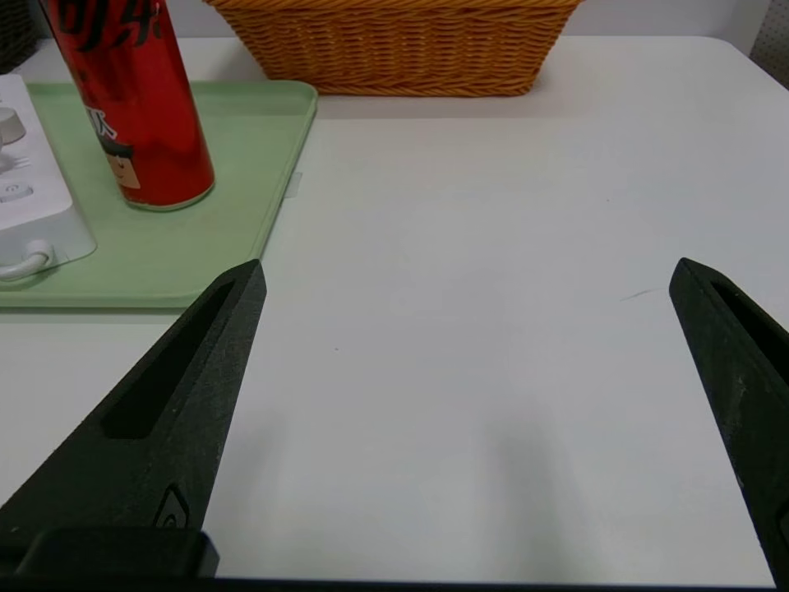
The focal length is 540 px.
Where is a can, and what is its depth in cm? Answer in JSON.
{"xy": [114, 34], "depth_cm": 25.5}
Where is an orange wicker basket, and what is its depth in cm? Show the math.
Pixel: (413, 48)
Edge pixels: (247, 48), (551, 48)
Size in pixels = 551 - 247 = 304 px
Actual size ≈ 23.8 cm
Distance = focal length × actual size / size in pixels = 540 × 23.8 / 304 = 42.3 cm
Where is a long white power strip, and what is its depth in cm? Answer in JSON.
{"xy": [19, 206], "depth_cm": 27.6}
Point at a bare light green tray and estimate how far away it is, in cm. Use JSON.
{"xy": [165, 249], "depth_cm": 29.9}
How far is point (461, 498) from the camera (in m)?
0.193
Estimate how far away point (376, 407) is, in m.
0.223
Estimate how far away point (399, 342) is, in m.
0.249
